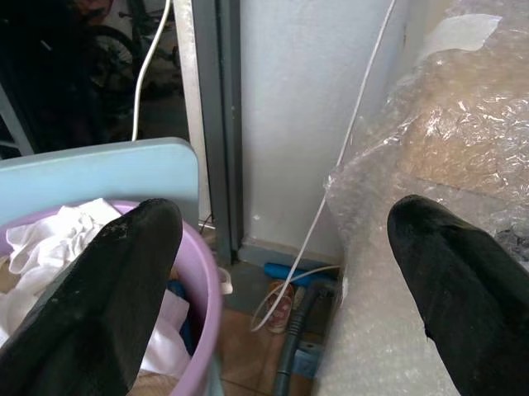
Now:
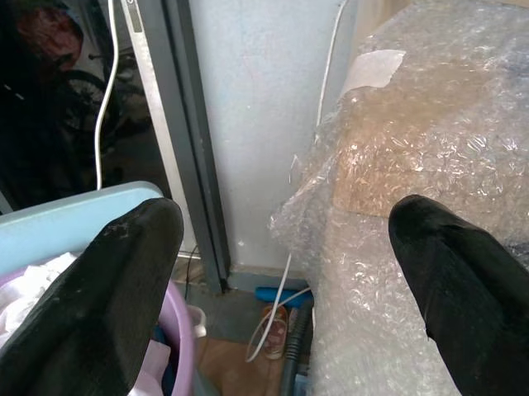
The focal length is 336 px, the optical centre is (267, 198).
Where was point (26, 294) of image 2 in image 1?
[59, 233]
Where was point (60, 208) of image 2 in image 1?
[96, 154]
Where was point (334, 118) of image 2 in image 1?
[413, 80]
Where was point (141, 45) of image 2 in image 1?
[183, 3]
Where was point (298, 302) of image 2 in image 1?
[306, 281]
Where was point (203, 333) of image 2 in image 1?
[230, 291]
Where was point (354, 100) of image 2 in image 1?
[439, 62]
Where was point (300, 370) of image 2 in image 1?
[300, 346]
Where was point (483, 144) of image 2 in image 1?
out of view
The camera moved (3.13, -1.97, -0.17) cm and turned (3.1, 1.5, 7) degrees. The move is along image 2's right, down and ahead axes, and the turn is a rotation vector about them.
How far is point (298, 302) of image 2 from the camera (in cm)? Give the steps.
Match in image 1: (306, 281)
Lens distortion: small
With the camera's turn undone = (306, 281) rotated by (-3.1, -1.5, -7) degrees = (309, 295)
Parallax in x = 309 - 298 = 11 px
Pixels from centre = 309 - 267 = 42 px
Depth = (focal length × move right - pixels from centre × move ahead) / parallax = (336 × 3.13 - 42 × (-0.17)) / 11 = (1051.68 - (-7.14)) / 11 = 1058.82 / 11 = 96.3 cm
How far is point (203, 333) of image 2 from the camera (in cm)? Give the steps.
Match in image 1: (230, 291)
Lens distortion: small
With the camera's turn undone = (230, 291) rotated by (-3.1, -1.5, -7) degrees = (233, 316)
Parallax in x = 233 - 203 = 30 px
Pixels from centre = 233 - 267 = -34 px
Depth = (focal length × move right - pixels from centre × move ahead) / parallax = (336 × 3.13 - (-34) × (-0.17)) / 30 = (1051.68 - 5.78) / 30 = 1045.9 / 30 = 34.9 cm
